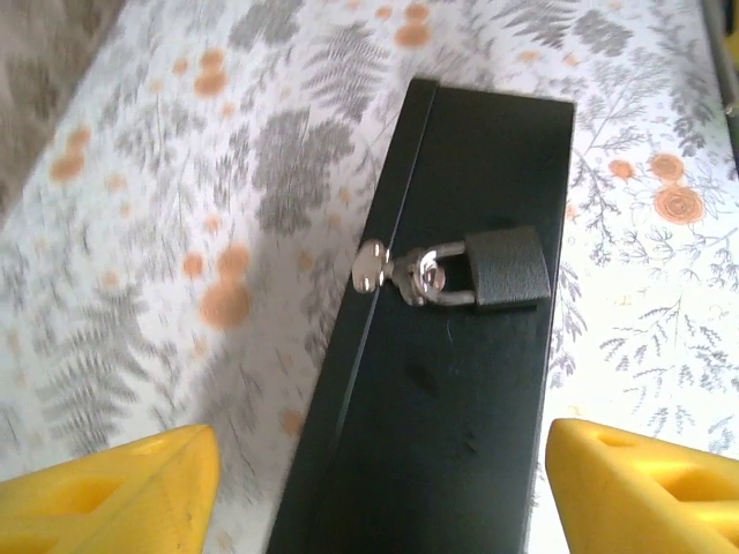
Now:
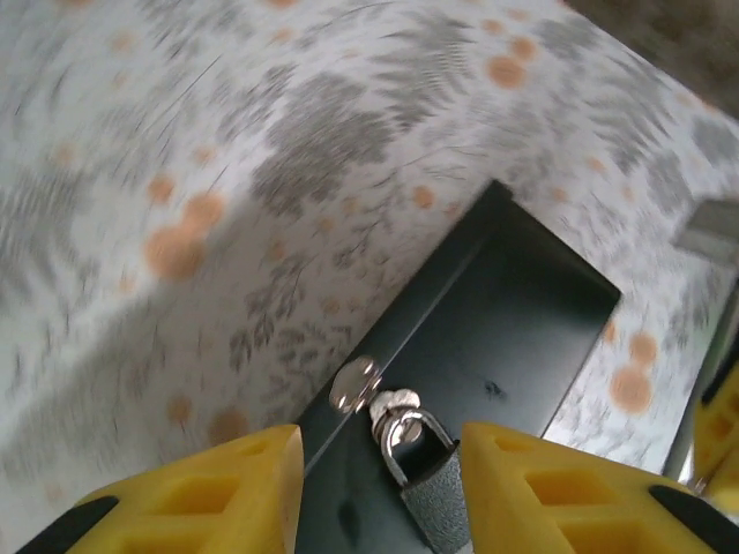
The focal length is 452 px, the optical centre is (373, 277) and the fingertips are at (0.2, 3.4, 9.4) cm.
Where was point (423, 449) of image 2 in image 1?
[455, 278]
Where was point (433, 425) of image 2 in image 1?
[452, 252]
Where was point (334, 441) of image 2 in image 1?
[373, 321]
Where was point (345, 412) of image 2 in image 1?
[373, 291]
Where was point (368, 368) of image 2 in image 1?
[377, 250]
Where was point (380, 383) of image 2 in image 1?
[391, 254]
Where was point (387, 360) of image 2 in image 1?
[390, 237]
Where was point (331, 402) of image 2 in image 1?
[358, 288]
